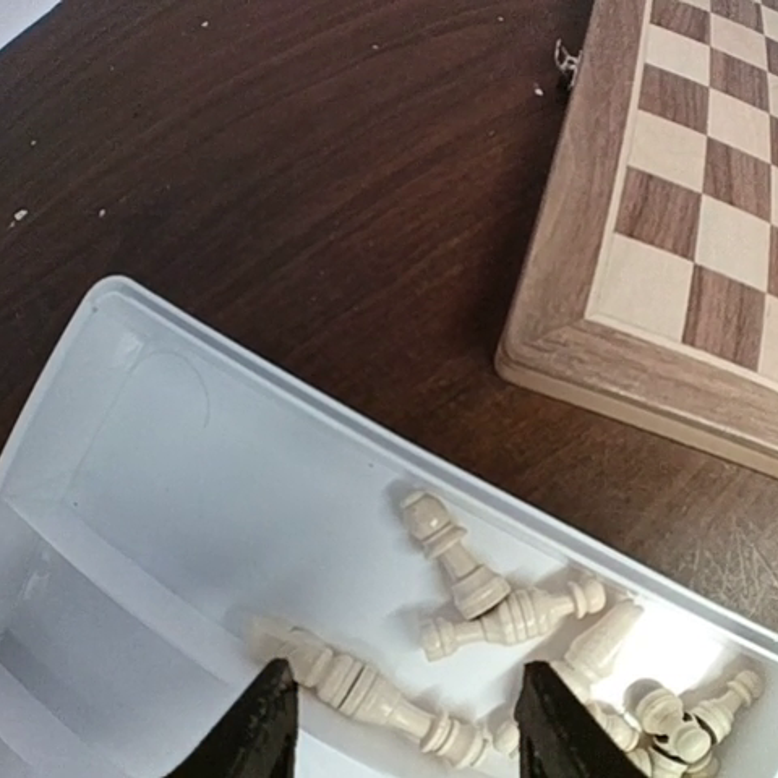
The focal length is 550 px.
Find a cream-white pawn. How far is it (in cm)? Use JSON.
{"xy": [477, 587], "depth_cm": 15.4}
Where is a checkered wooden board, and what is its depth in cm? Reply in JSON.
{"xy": [748, 268], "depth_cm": 16.1}
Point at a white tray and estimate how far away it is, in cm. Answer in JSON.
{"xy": [179, 493], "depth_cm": 17.8}
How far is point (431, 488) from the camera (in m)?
0.170
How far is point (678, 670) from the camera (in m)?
0.155
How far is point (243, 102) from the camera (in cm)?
21.5
